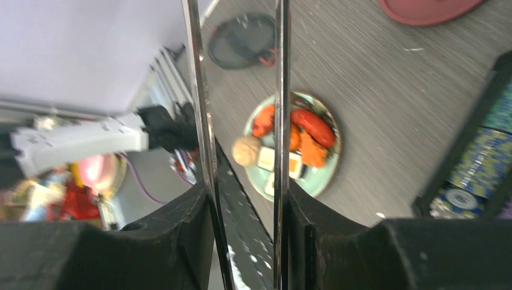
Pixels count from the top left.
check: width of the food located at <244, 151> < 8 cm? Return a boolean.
true
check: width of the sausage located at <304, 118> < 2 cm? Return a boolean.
false
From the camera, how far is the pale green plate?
42.8 cm
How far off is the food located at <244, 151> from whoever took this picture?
48.3 cm
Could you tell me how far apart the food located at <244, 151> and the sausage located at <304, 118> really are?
12.8 cm
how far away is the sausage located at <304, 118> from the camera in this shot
42.5 cm
